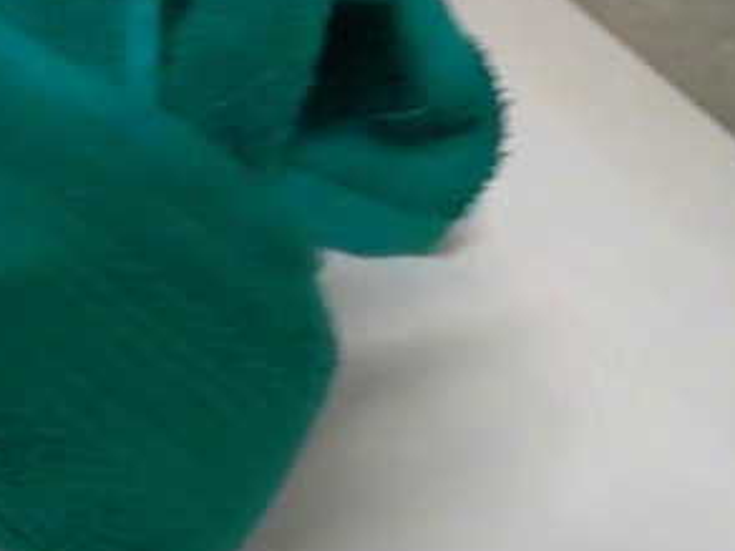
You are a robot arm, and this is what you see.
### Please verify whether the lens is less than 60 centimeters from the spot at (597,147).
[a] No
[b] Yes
b

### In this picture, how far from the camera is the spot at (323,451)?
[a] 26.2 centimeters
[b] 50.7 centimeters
a

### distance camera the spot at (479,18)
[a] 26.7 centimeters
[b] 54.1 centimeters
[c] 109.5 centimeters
b

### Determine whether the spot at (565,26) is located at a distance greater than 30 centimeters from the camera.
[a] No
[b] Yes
b

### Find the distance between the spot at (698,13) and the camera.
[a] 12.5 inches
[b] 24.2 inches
b

